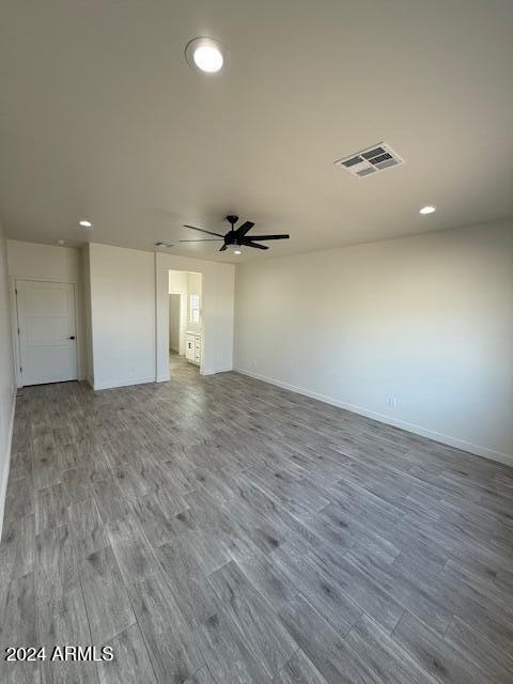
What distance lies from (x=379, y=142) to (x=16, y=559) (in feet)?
11.8

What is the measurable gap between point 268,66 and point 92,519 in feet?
10.2

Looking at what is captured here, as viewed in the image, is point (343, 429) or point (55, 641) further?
point (343, 429)

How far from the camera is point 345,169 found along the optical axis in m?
2.11

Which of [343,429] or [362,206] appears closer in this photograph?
[362,206]

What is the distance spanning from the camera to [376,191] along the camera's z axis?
2490mm

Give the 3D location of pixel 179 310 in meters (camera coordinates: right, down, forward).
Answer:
(-2.54, -1.03, 8.99)

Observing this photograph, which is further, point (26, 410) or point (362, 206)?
point (26, 410)

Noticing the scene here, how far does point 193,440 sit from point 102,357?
2982 millimetres

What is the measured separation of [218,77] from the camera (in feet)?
4.32

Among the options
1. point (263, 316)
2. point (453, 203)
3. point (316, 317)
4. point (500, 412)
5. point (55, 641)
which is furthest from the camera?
point (263, 316)

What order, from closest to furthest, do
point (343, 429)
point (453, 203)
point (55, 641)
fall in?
point (55, 641) < point (453, 203) < point (343, 429)

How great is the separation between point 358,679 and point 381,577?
607 mm

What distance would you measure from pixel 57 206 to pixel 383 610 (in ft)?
14.9

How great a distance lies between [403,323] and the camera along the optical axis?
13.0 feet

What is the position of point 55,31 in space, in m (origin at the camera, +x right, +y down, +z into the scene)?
(-0.82, -1.26, 1.12)

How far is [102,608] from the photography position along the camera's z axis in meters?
1.51

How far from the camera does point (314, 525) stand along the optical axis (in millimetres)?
2188

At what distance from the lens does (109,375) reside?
5.41 metres

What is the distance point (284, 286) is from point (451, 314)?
3.02 meters

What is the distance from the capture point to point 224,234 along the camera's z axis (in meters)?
4.05

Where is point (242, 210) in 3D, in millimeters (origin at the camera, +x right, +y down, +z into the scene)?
(-160, -1467, 3055)

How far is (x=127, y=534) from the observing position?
2.02 m
